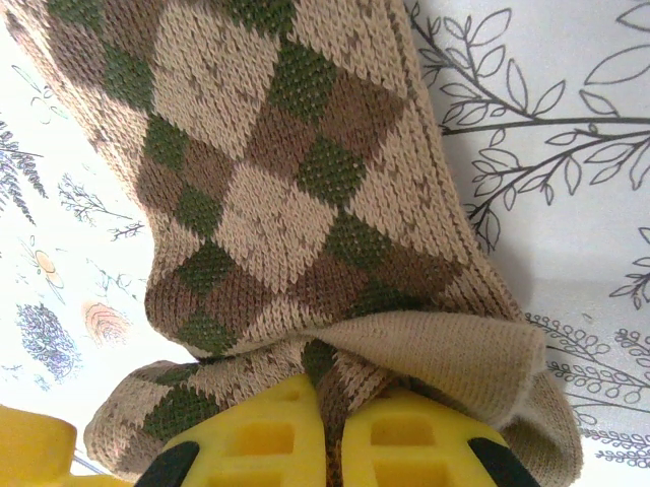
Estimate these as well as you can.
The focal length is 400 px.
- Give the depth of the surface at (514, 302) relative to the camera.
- 76 millimetres.
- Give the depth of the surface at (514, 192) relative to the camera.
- 70 millimetres.
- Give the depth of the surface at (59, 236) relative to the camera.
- 143 millimetres.
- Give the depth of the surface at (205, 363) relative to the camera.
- 95 millimetres.
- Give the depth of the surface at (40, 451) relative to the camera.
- 88 millimetres.
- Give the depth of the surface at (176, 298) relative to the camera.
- 94 millimetres.
